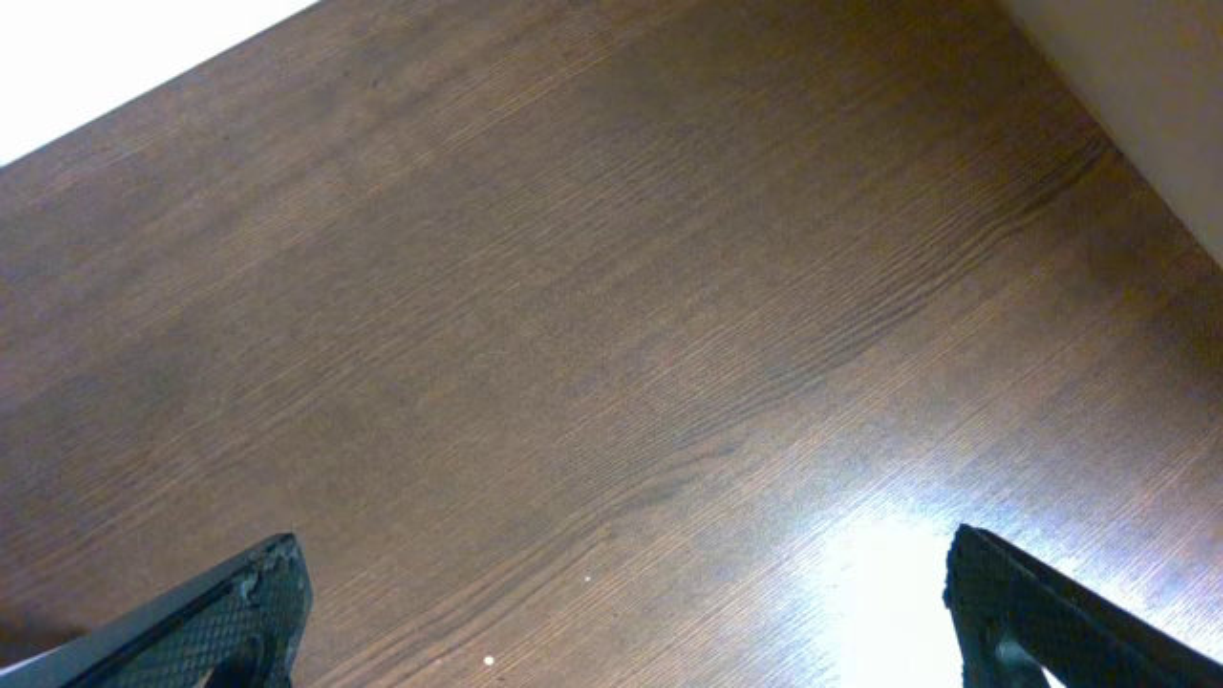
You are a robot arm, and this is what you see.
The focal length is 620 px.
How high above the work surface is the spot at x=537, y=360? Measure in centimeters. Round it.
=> 0 cm
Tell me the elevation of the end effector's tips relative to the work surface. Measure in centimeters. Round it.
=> 30 cm
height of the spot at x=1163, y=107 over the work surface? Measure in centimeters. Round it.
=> 4 cm
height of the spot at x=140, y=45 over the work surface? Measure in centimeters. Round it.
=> 3 cm
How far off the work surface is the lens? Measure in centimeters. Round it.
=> 40 cm
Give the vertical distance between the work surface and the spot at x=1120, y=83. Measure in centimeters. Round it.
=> 2 cm
